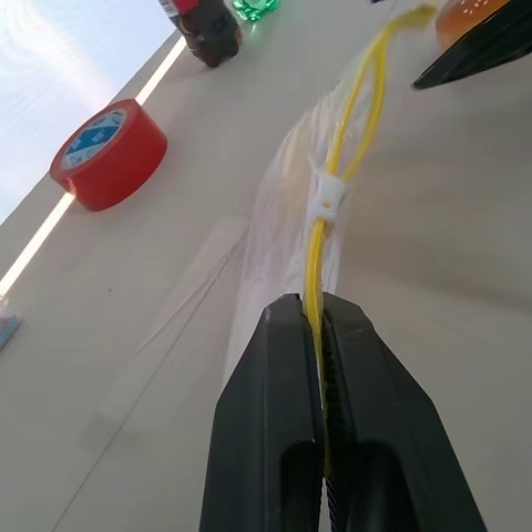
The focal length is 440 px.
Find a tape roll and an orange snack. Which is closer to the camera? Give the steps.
Tape roll: at (114, 152), depth ≈ 38.0 cm
Orange snack: at (459, 16), depth ≈ 25.0 cm
Comparison: 25.0 < 38.0
Closer: orange snack
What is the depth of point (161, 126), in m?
0.460
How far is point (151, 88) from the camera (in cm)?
54.7
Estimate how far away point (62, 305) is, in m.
0.345
